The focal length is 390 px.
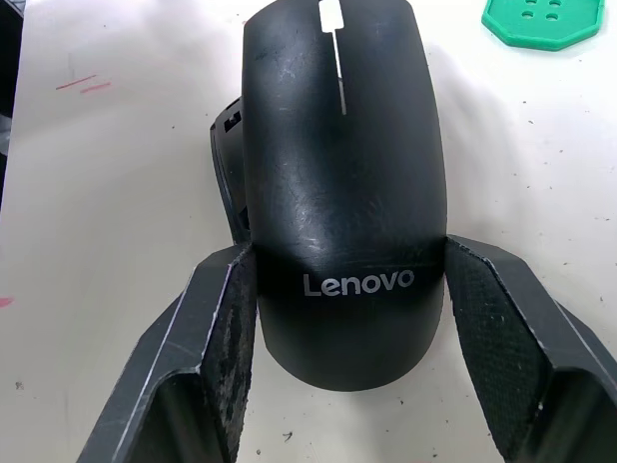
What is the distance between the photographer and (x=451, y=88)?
0.16 metres

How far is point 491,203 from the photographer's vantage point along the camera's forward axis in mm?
131

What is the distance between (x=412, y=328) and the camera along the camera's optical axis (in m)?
0.09

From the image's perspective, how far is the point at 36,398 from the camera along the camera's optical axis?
0.13m

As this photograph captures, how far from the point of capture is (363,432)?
4.25 inches

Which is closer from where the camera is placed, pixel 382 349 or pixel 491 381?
pixel 491 381

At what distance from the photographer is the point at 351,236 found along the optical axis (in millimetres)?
89

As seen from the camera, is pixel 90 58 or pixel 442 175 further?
pixel 90 58

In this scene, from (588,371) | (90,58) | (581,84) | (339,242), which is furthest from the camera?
(90,58)

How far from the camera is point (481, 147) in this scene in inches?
5.56

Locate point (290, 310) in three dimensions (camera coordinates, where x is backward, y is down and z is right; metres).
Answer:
(-0.094, 0.019, -0.004)

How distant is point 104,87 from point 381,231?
0.18 metres

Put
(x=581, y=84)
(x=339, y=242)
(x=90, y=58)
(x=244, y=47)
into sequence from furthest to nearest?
(x=90, y=58) → (x=581, y=84) → (x=244, y=47) → (x=339, y=242)

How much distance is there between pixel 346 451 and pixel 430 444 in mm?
22

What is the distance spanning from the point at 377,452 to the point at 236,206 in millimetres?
81

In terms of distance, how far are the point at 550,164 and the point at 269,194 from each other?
0.329 feet

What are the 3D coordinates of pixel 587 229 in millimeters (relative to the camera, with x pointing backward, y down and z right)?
(-121, -1, 87)

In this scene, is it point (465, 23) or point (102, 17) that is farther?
point (102, 17)

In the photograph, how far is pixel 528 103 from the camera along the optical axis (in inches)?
5.75

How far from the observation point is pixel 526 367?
0.198ft

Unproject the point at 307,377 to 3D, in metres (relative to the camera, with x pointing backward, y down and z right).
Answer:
(-0.097, 0.036, 0.000)

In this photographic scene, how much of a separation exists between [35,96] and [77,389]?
6.55 inches

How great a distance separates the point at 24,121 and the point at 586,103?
259 millimetres
